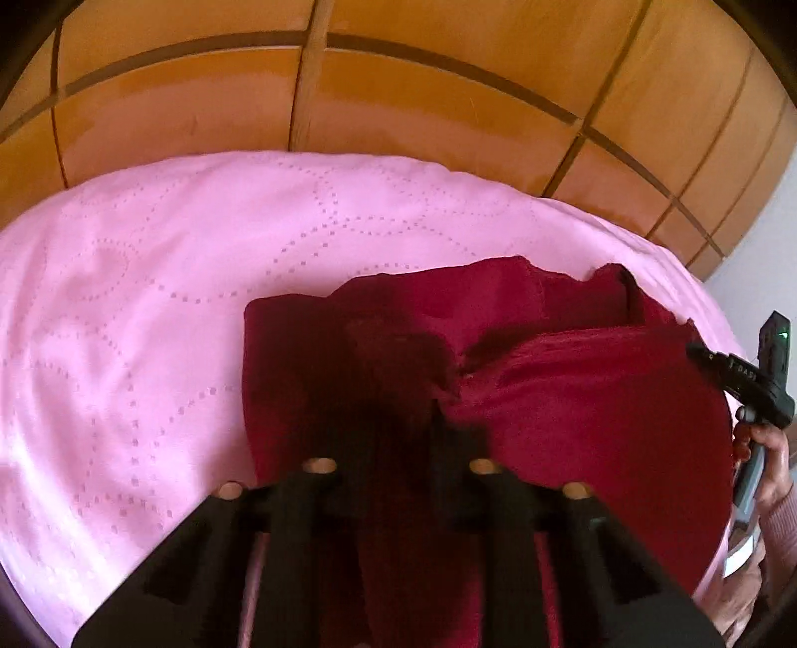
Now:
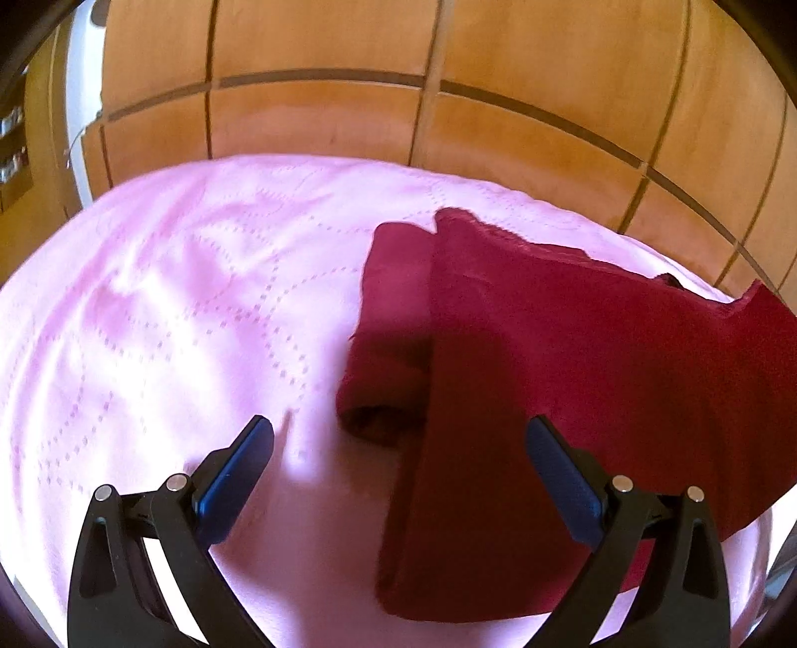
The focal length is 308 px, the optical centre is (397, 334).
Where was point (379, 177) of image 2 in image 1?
[247, 181]
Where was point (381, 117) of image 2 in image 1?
[250, 91]
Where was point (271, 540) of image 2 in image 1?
out of view
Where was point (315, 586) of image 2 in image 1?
out of view
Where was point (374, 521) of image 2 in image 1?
out of view
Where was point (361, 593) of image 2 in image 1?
out of view
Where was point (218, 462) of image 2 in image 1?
on the gripper
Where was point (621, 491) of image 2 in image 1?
on the gripper
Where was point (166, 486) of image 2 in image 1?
on the gripper
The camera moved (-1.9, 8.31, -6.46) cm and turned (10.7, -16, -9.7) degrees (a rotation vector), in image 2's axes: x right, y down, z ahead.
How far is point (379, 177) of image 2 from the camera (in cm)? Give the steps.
Same point in image 1: (247, 181)
Lens distortion: too large to triangulate
Depth: about 32.0 cm
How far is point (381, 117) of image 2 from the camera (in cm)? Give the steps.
Same point in image 1: (250, 91)
Lens distortion: too large to triangulate
Depth: about 36.0 cm
